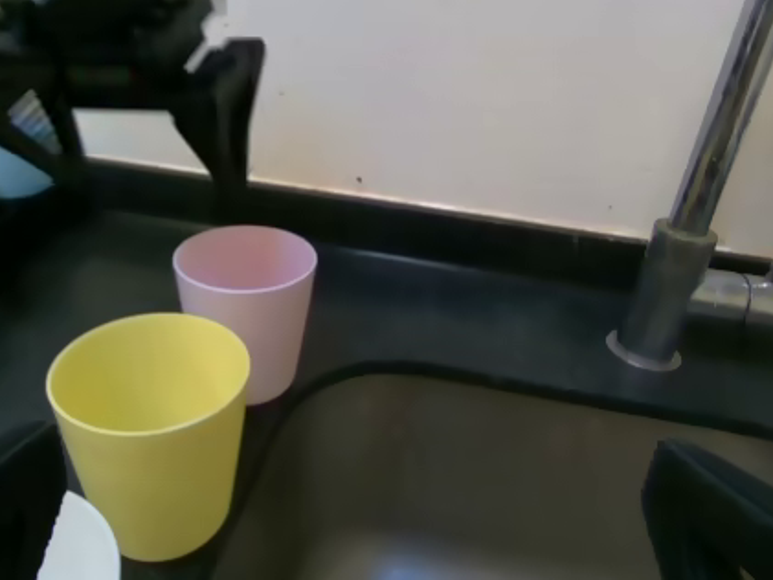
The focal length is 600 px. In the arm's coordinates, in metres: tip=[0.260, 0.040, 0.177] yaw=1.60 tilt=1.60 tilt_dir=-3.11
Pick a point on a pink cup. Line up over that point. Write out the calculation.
Pink cup: pixel (246, 303)
Where the gripper would land: below the image
Offset right in the image: about -0.054 m
Offset up in the image: about 0.179 m
Image right, in the arm's axes = (cos(yaw), sin(yaw)) = (cos(1.60), sin(1.60)) = (-0.029, 1.000)
Image up, in the arm's axes = (-sin(yaw), cos(yaw)) = (-1.000, -0.029)
Move = offset right * image right + offset up * image up = -0.054 * (-0.029, 1.000) + 0.179 * (-1.000, -0.029) = (-0.177, -0.059) m
New position = tip + move = (0.260, 0.040) + (-0.177, -0.059) = (0.083, -0.019) m
Length of the move = sqrt((-0.177)^2 + (-0.059)^2) = 0.187 m
Lined up to begin with (within 0.02 m)? 0.187 >= 0.02, so no
